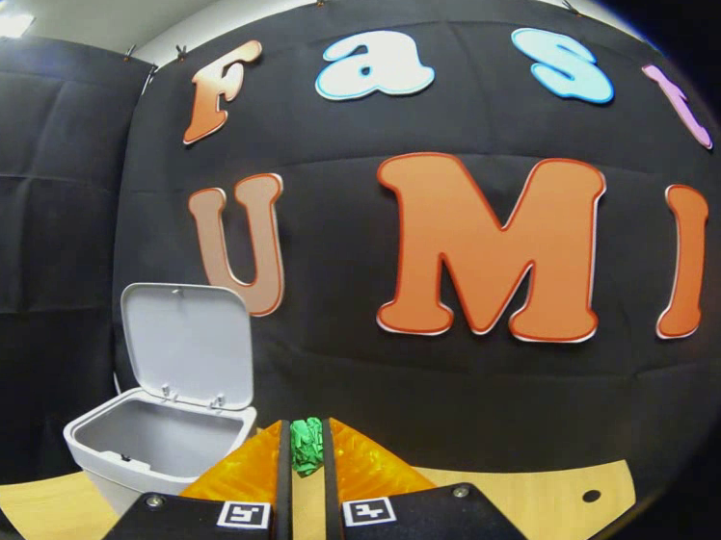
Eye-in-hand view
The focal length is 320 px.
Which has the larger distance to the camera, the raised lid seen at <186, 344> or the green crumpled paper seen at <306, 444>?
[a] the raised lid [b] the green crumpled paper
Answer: [a] the raised lid
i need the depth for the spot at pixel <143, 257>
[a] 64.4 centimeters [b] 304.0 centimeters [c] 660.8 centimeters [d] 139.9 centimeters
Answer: [a] 64.4 centimeters
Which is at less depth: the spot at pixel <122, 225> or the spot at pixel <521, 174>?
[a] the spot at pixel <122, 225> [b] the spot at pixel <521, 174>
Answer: [b] the spot at pixel <521, 174>
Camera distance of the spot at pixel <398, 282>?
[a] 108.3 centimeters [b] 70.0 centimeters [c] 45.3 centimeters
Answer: [c] 45.3 centimeters
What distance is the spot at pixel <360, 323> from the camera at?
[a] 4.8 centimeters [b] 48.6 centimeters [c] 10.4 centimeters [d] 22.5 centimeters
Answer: [b] 48.6 centimeters
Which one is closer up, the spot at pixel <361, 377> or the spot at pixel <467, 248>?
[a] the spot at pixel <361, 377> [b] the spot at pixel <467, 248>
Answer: [b] the spot at pixel <467, 248>
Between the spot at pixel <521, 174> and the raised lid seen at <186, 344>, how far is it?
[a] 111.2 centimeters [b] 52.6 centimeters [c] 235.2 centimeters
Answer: [b] 52.6 centimeters
